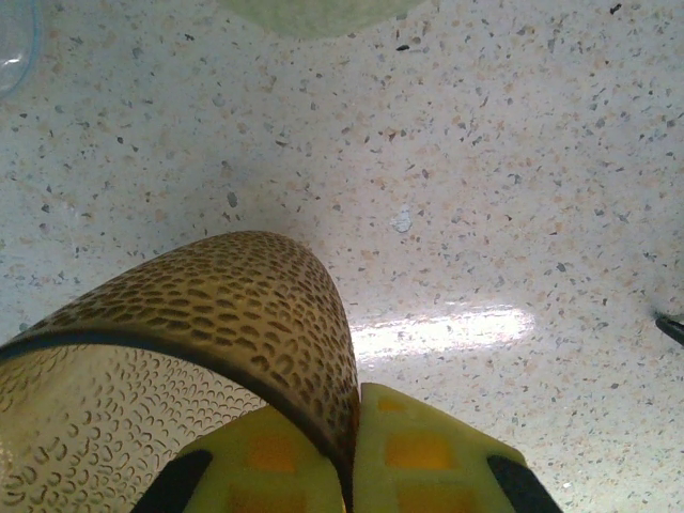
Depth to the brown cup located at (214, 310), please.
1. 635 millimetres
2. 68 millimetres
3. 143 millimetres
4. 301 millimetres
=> 2
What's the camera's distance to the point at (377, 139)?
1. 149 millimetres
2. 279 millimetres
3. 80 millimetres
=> 1
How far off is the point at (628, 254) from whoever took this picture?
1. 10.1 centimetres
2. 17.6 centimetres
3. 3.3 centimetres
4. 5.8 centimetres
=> 2
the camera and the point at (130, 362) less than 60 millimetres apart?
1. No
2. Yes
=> 1
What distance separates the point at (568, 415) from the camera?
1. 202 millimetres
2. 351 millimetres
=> 1
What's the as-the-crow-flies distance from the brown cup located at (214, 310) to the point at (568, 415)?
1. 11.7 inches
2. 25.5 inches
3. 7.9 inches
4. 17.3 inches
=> 3
